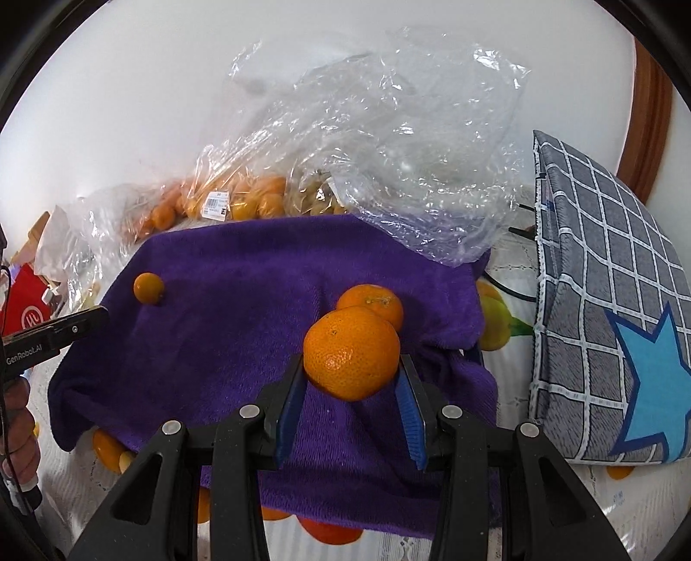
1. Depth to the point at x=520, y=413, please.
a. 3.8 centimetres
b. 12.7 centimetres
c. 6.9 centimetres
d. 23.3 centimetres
b. 12.7 centimetres
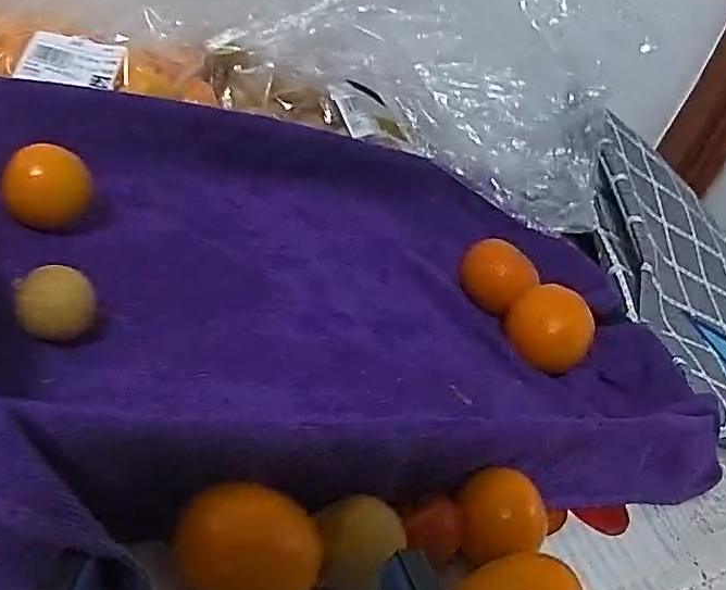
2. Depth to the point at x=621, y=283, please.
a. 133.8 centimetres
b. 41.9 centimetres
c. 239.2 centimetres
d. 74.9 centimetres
b. 41.9 centimetres
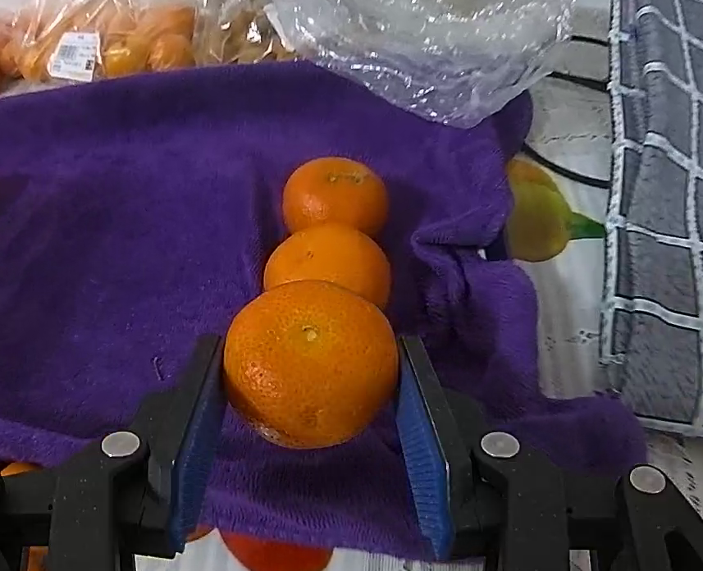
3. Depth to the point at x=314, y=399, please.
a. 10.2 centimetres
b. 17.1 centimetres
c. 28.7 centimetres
a. 10.2 centimetres
